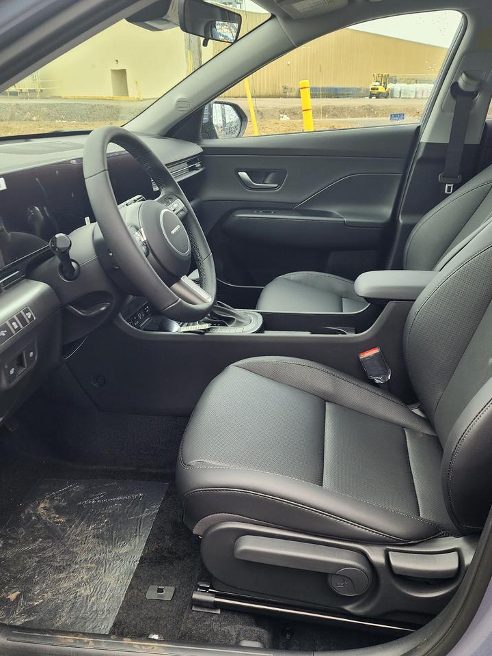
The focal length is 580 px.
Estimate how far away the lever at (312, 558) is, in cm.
90.1
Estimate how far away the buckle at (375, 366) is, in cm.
129.4
